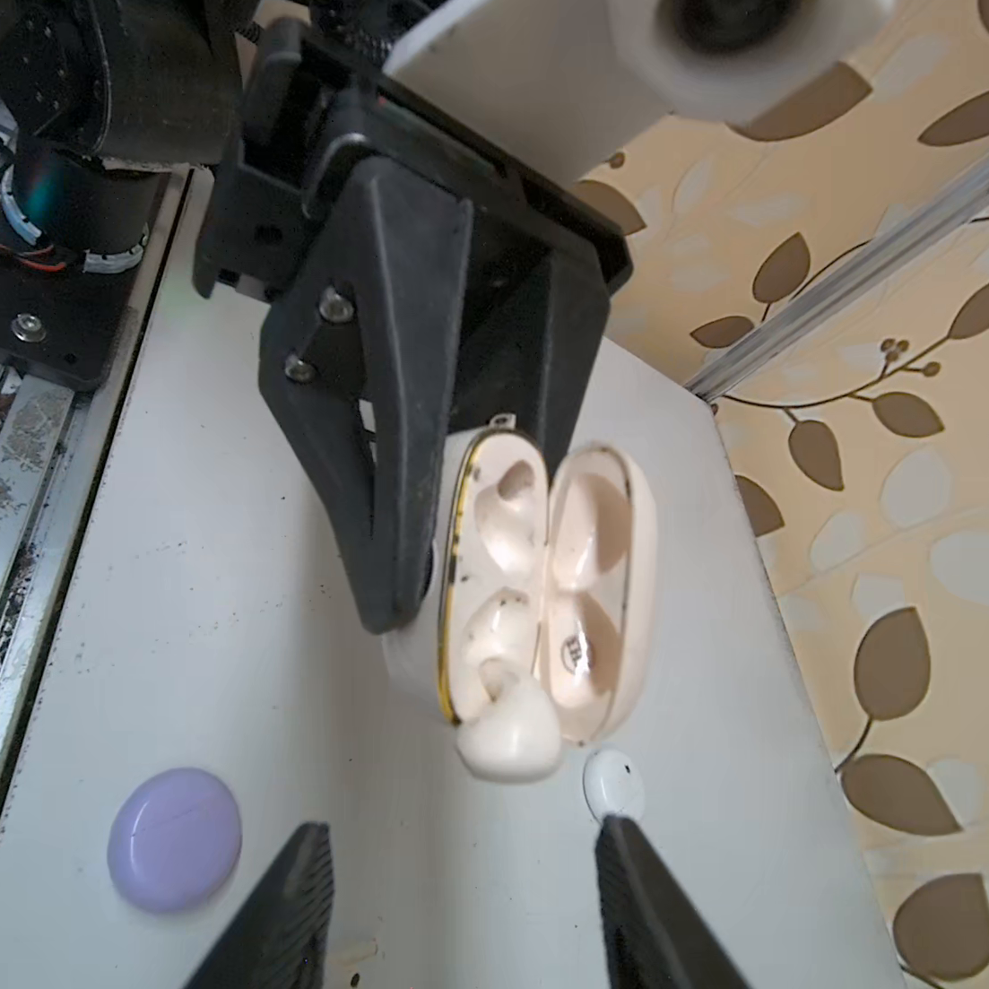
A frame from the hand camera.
If each had a box made to fit it snugly and you swapped their boxes, which would rattle around loosely, the cream earbud at column 509, row 733 or the closed lavender case at column 176, row 841?
Options: the closed lavender case | the cream earbud
the cream earbud
If a slot were just wide enough for the cream earbud at column 509, row 733 to pass through, could the closed lavender case at column 176, row 841 pass through it too?
Options: no | yes
no
